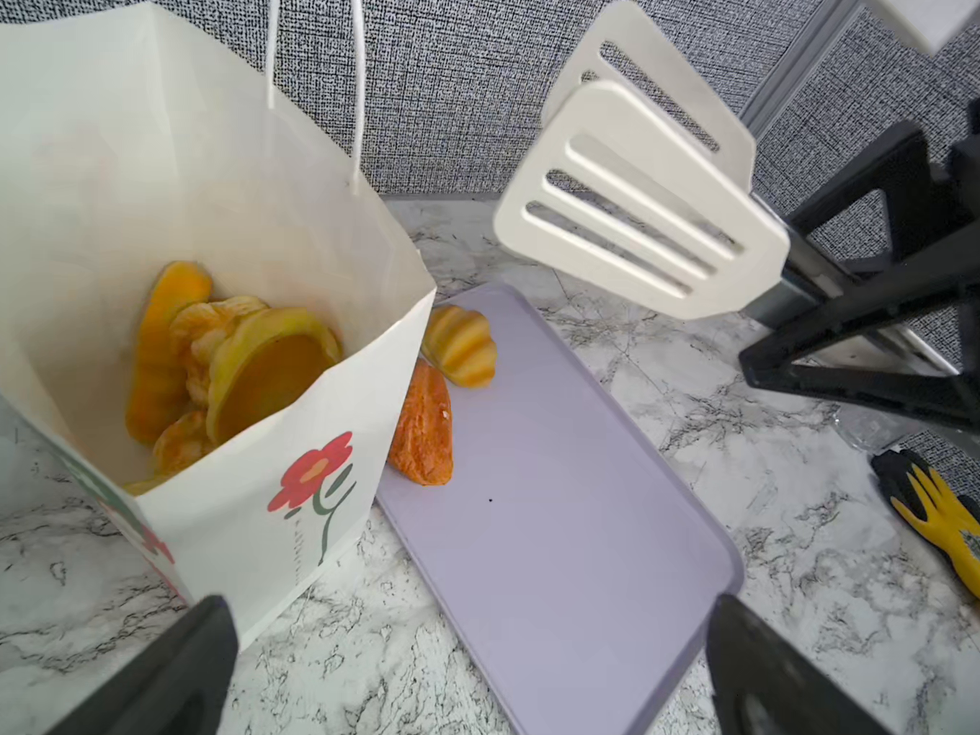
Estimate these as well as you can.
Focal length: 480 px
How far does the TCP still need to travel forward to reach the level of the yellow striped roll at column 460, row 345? 35.5 cm
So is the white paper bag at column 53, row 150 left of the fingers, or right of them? Left
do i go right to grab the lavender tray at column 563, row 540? Yep
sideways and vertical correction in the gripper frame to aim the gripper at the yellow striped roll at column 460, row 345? Right 0.1 cm, then down 12.1 cm
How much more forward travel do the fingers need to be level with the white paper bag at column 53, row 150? 19.1 cm
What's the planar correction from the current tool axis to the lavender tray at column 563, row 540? Right 8.9 cm, then down 24.4 cm
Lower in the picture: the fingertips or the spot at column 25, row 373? The fingertips
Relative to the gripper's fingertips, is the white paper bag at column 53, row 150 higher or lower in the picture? Higher
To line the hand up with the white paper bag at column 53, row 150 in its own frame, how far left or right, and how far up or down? Left 19.8 cm, then up 6.2 cm
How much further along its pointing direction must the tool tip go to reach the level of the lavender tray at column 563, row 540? 24.5 cm
